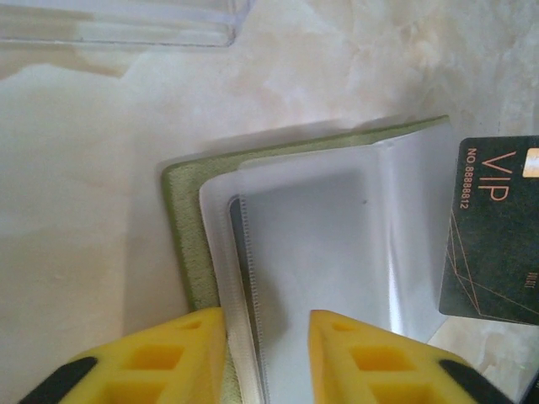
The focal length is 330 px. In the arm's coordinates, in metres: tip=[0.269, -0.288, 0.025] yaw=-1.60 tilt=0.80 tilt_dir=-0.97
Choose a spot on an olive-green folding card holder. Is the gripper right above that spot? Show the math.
Olive-green folding card holder: pixel (180, 244)
Spot straight below the gripper: (257, 321)
Error right in the picture ~ -0.021 m
Error up in the picture ~ 0.023 m
Picture right, in the arm's axes = (cos(yaw), sin(yaw)) = (cos(-1.60), sin(-1.60)) = (-0.029, -1.000)
Picture up, in the arm's axes = (-sin(yaw), cos(yaw)) = (1.000, -0.029)
Move = error right * picture right + error up * picture up = -0.021 * (-0.029, -1.000) + 0.023 * (1.000, -0.029) = (0.024, 0.020) m
Target = tip + move = (0.269, -0.288) + (0.024, 0.020) = (0.293, -0.268) m
Length of the move = sqrt(0.024**2 + 0.020**2) = 0.031 m
Lined up (within 0.02 m)? 0.031 >= 0.02, so no
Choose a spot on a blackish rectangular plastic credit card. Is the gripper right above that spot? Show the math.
Blackish rectangular plastic credit card: pixel (493, 227)
Spot straight below the gripper: (257, 321)
Error right in the picture ~ 0.093 m
Error up in the picture ~ 0.025 m
Picture right, in the arm's axes = (cos(yaw), sin(yaw)) = (cos(-1.60), sin(-1.60)) = (-0.029, -1.000)
Picture up, in the arm's axes = (-sin(yaw), cos(yaw)) = (1.000, -0.029)
Move = error right * picture right + error up * picture up = 0.093 * (-0.029, -1.000) + 0.025 * (1.000, -0.029) = (0.022, -0.094) m
Target = tip + move = (0.269, -0.288) + (0.022, -0.094) = (0.291, -0.382) m
Length of the move = sqrt(0.022**2 + (-0.094)**2) = 0.097 m
Lined up (within 0.02 m)? 0.097 >= 0.02, so no
